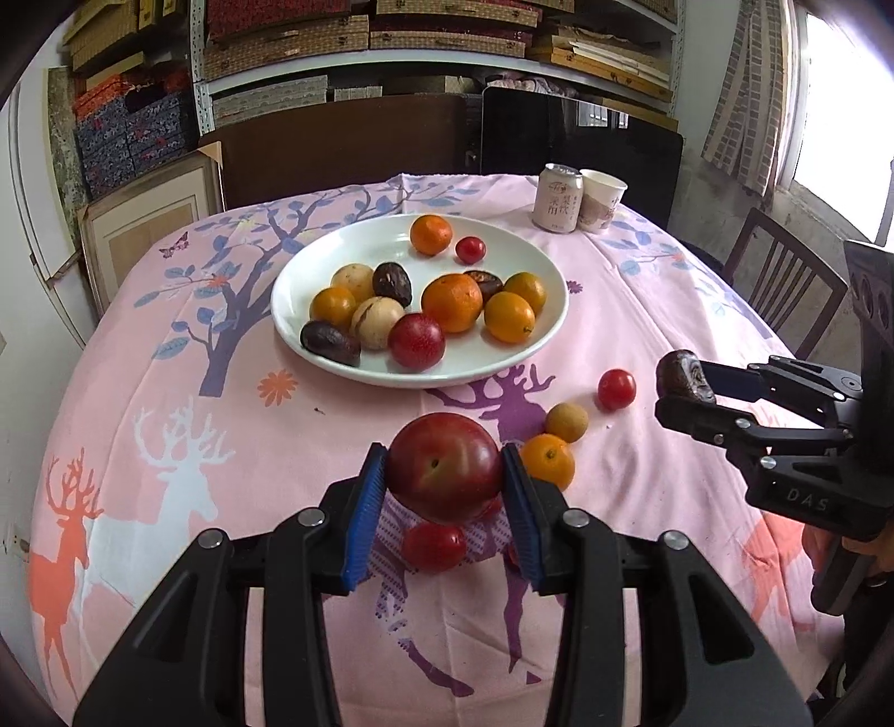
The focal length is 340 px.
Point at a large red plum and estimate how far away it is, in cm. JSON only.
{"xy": [445, 476], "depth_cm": 10.3}
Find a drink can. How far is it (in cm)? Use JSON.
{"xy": [556, 198], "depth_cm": 40.0}
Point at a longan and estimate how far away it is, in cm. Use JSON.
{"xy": [566, 423], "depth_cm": 20.2}
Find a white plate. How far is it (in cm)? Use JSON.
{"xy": [358, 241], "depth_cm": 35.0}
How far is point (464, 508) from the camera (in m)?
0.105
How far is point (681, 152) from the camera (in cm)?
106.2
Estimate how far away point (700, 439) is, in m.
0.128
